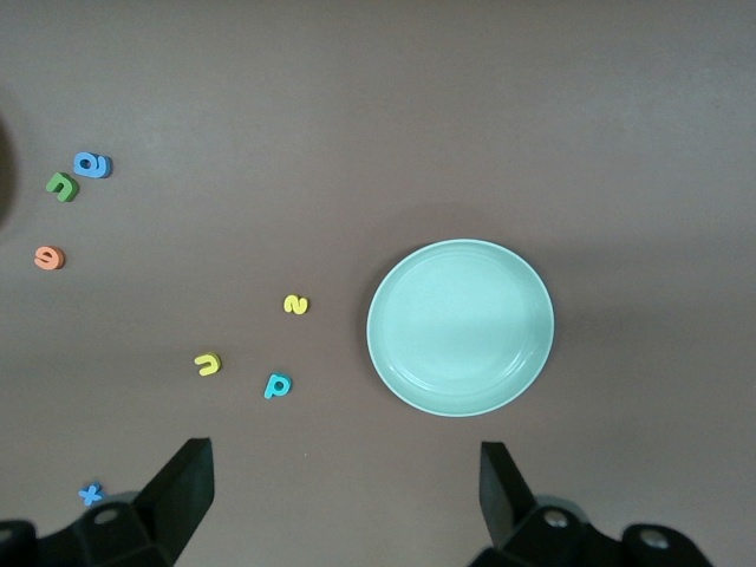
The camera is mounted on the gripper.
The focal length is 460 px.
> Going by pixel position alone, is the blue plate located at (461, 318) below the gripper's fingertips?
no
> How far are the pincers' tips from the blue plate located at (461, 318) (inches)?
14 inches
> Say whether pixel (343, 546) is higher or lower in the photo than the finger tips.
lower
